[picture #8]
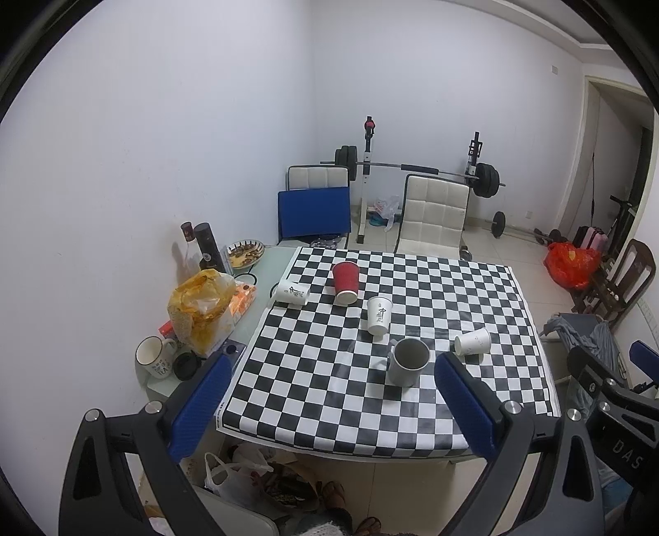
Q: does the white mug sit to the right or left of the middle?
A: left
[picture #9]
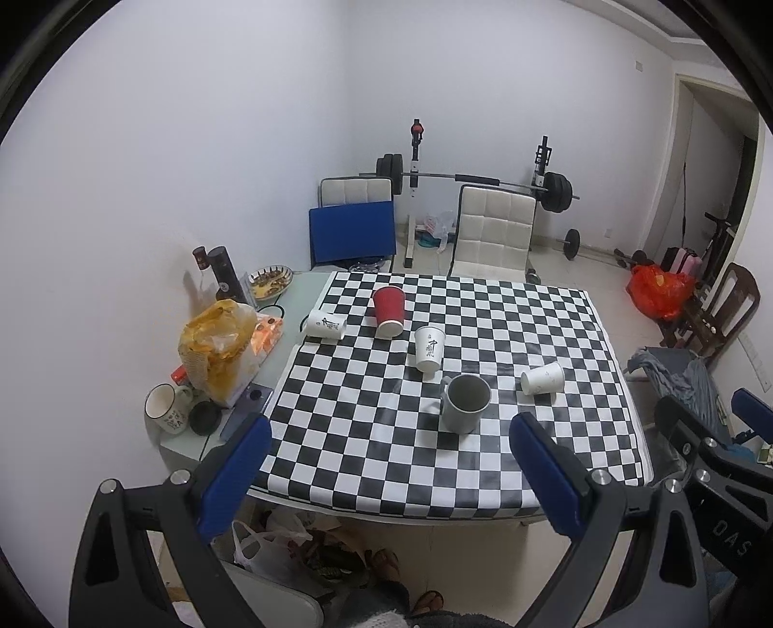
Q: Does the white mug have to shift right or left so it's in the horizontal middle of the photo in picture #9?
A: right
